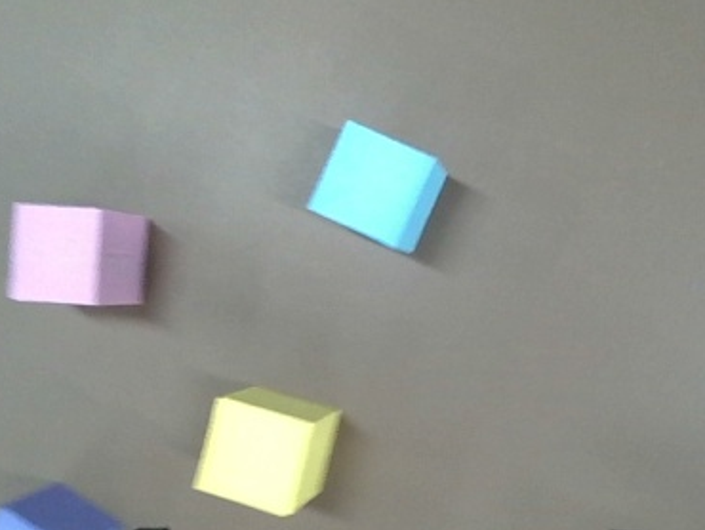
<question>What distance separates the point at column 532, row 498 from the camera?</question>
<answer>In this image, the depth of the point at column 532, row 498 is roughly 476 mm.</answer>
<question>What distance separates the point at column 35, row 50 from the camera?</question>
<answer>In this image, the depth of the point at column 35, row 50 is roughly 577 mm.</answer>
<question>What distance separates the point at column 538, row 40 from the camera?</question>
<answer>In this image, the depth of the point at column 538, row 40 is roughly 488 mm.</answer>
<question>What distance separates the point at column 519, row 246 from the camera?</question>
<answer>In this image, the depth of the point at column 519, row 246 is roughly 485 mm.</answer>
<question>What distance separates the point at column 328, row 201 from the camera?</question>
<answer>In this image, the depth of the point at column 328, row 201 is roughly 458 mm.</answer>
<question>What distance separates the point at column 96, row 506 from the camera?</question>
<answer>In this image, the depth of the point at column 96, row 506 is roughly 554 mm.</answer>
<question>camera to the point at column 305, row 298 distance pls</question>
<answer>The distance from the camera to the point at column 305, row 298 is 521 mm.</answer>
<question>How far does the point at column 305, row 298 sit from the point at column 532, row 498?</question>
<answer>The point at column 305, row 298 lies at a distance from the point at column 532, row 498 of about 206 mm.</answer>
